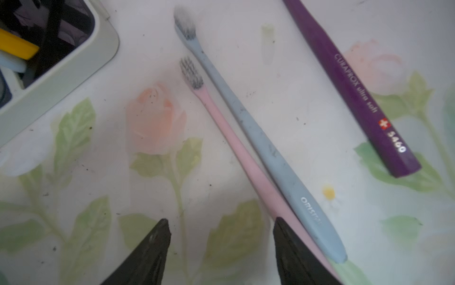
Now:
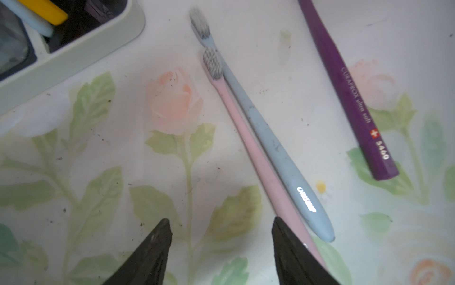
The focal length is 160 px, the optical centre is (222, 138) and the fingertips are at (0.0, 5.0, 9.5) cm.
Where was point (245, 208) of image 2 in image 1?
[244, 227]
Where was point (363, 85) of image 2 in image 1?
[363, 70]
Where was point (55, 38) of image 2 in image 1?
[29, 72]
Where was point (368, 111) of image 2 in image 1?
[373, 98]
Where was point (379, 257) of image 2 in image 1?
[410, 270]
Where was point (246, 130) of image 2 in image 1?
[236, 140]
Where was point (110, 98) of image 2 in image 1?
[91, 125]
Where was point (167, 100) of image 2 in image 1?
[149, 118]
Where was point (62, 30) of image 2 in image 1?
[35, 63]
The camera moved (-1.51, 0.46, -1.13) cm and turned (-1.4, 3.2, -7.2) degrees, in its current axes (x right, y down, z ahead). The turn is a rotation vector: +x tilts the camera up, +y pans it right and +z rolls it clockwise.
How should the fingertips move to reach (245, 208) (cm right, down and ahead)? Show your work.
Same point in image 1: (244, 227)
Lens distortion: small
Corrected for the turn = (244, 227) rotated by (1.4, -3.2, 7.2) degrees = (224, 223)
Parallax in x = 224 - 245 = -21 px
Pixels from centre = 224 - 222 = 2 px
Depth = (focal length · move right - pixels from centre · move ahead) / parallax = (160 · (-1.51) - 2 · (-1.13)) / (-21) = (-241.6 - (-2.26)) / (-21) = -239.34 / (-21) = 11.4 cm
Right of the camera ≈ 1.6 cm
Down from the camera ≈ 4.7 cm
Offset = (right, down, depth) - fingertips = (1.6, 4.7, 11.4) - (0.0, 5.0, 9.5) = (1.6, -0.3, 1.9) cm
Between the fingers? no
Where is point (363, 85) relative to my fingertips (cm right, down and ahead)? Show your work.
Same point in image 1: (363, 70)
Lens distortion: small
Corrected for the turn = (363, 70) rotated by (1.4, -3.2, 7.2) degrees = (356, 86)
Parallax in x = 356 - 363 = -7 px, too small to triangulate
Depth ≈ 13.0 cm
Right of the camera ≈ 11.5 cm
Down from the camera ≈ -4.0 cm
Offset = (right, down, depth) - fingertips = (11.5, -4.0, 13.0) - (0.0, 5.0, 9.5) = (11.5, -9.0, 3.5) cm
Between the fingers? no
